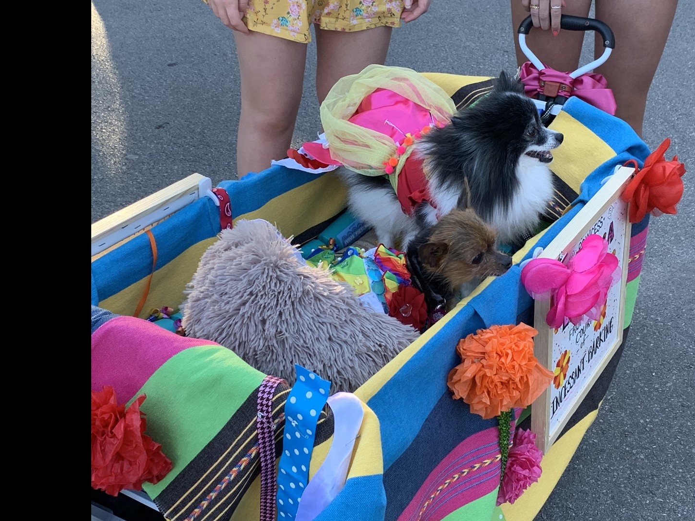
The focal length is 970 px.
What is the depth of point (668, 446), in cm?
198.6
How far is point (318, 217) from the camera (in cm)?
183.0
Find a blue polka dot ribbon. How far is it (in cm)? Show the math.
Location: (298, 438)
Edges: (285, 518), (311, 372)
Span in pixels = √((311 - 285)² + (518 - 372)²) = 148 px
Actual span ≈ 17.6 cm
Distance from the camera = focal length × actual span / span in pixels = 970 × 17.6 / 148 = 115.4 cm
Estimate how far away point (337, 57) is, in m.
1.962
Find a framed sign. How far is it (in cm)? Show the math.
Location: (590, 334)
Edges: (545, 450), (618, 167)
Span in pixels = √((618 - 545)² + (450 - 167)²) = 292 px
Actual span ≈ 49.0 cm
Distance from the camera = focal length × actual span / span in pixels = 970 × 49.0 / 292 = 162.8 cm
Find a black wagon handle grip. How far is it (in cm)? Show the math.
Location: (577, 26)
Edges: (522, 20), (611, 32)
Span in pixels = √((611 - 522)² + (32 - 20)²) = 90 px
Actual span ≈ 16.7 cm
Distance from the camera = focal length × actual span / span in pixels = 970 × 16.7 / 90 = 180.0 cm
